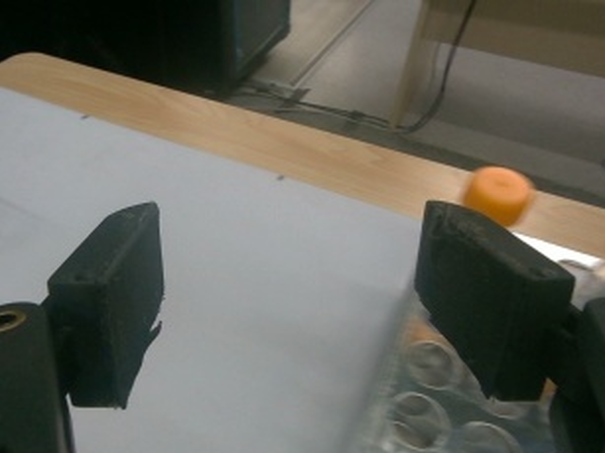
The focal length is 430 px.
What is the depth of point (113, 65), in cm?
146.2
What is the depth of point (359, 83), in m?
1.810
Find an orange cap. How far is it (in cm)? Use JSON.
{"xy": [499, 192], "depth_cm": 14.2}
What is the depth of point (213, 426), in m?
0.215
